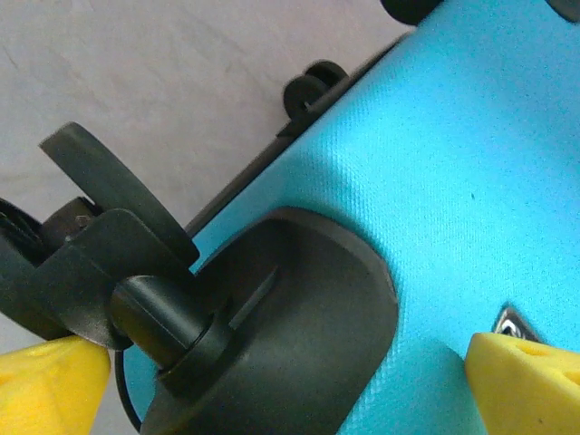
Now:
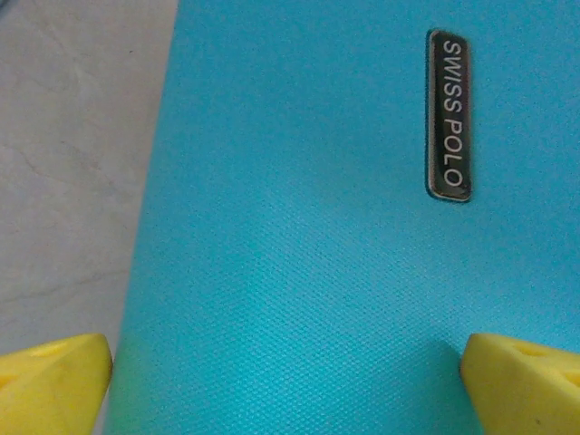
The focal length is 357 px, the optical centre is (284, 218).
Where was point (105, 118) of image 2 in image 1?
[93, 36]
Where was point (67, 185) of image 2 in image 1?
[47, 86]
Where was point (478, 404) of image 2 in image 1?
on the gripper
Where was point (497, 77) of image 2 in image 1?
out of view
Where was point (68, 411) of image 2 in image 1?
on the gripper
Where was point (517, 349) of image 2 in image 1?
on the gripper
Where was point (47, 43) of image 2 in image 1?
out of view
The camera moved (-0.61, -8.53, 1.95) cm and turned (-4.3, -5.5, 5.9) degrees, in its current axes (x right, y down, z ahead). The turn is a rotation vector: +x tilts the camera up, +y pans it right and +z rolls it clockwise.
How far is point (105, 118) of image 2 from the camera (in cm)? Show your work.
In image 1: (93, 36)
Lens distortion: small
Corrected for the turn = (93, 36) rotated by (4.3, 5.5, -5.9) degrees = (110, 30)
Shift in y = 30 − 118 = -88 px
Pixels from centre = 30 − 218 = -188 px
Depth = (focal length × move down − pixels from centre × move ahead) ÷ shift = (357 × (-8.53) − (-188) × 1.95) ÷ (-88) = (-3045.21 − (-366.6)) ÷ (-88) = -2678.61 ÷ (-88) = 30.4 cm
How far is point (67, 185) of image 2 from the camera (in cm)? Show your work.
In image 1: (47, 86)
Lens distortion: small
Corrected for the turn = (47, 86) rotated by (4.3, 5.5, -5.9) degrees = (75, 86)
Shift in y = 86 − 185 = -99 px
Pixels from centre = 86 − 218 = -132 px
Depth = (focal length × move down − pixels from centre × move ahead) ÷ shift = (357 × (-8.53) − (-132) × 1.95) ÷ (-99) = (-3045.21 − (-257.4)) ÷ (-99) = -2787.81 ÷ (-99) = 28.2 cm
